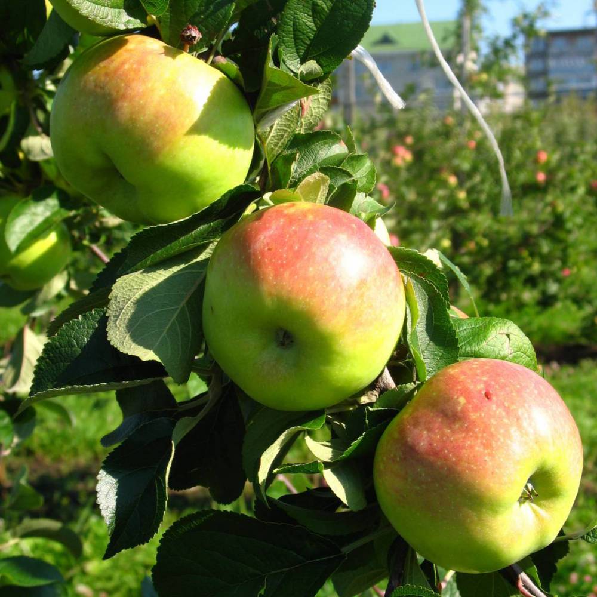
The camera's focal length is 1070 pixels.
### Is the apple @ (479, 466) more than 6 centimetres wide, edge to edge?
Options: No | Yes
Yes

